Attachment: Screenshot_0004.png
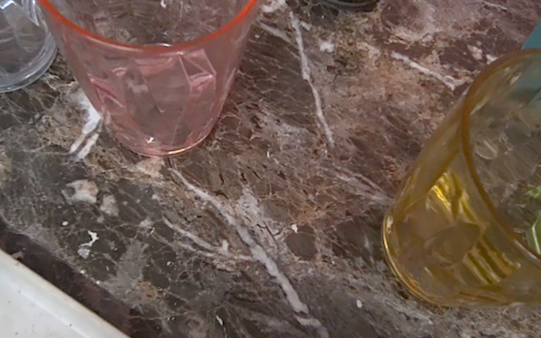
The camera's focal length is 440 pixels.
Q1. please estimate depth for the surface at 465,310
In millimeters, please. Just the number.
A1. 223

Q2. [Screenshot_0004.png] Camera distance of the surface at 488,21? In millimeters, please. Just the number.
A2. 309

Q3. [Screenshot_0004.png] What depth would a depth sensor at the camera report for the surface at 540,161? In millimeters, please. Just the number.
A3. 205

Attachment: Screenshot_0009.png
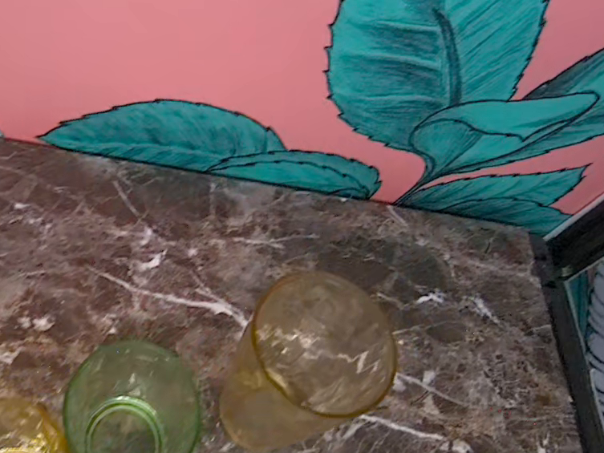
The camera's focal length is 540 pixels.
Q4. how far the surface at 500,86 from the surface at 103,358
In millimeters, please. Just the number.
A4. 375

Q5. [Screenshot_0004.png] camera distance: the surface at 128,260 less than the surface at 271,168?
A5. yes

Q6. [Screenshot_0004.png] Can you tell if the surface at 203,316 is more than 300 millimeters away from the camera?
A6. no

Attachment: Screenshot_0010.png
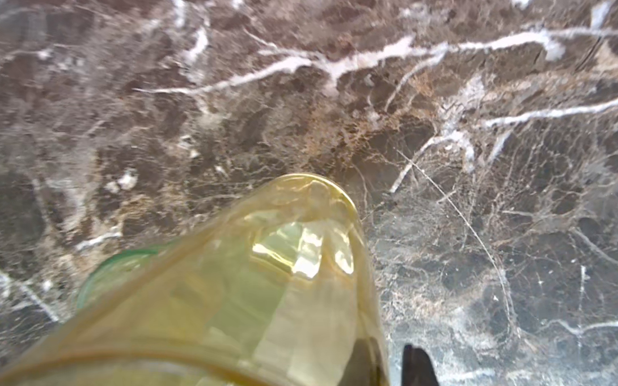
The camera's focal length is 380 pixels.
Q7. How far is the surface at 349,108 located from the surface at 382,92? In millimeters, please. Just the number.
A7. 24

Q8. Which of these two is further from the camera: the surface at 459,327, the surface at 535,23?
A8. surface at 459,327

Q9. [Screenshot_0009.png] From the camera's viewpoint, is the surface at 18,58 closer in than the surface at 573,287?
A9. yes

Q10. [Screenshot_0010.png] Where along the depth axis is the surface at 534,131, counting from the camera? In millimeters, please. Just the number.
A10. 201

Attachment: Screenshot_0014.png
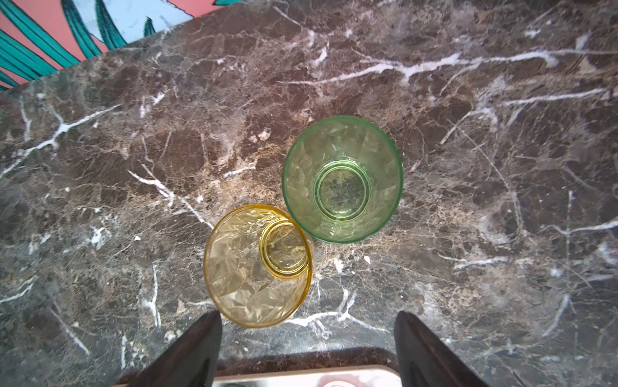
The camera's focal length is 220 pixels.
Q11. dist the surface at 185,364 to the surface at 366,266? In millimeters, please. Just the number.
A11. 192

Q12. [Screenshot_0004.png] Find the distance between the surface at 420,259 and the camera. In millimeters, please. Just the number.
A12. 189

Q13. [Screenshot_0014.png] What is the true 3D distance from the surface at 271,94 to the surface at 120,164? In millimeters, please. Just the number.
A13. 227

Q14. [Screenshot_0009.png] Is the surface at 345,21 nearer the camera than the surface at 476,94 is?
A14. yes

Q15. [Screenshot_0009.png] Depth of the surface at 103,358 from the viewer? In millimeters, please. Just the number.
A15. 319

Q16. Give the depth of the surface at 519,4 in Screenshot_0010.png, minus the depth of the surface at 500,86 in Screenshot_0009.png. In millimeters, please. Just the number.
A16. -312

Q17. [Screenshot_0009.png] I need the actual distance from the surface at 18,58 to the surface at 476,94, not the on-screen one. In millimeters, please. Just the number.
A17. 380

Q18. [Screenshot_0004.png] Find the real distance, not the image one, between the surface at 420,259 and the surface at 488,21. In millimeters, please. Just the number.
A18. 190

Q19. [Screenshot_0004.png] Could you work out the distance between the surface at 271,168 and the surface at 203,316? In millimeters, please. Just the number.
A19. 80

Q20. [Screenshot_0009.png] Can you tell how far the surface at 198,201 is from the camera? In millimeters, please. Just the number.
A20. 507

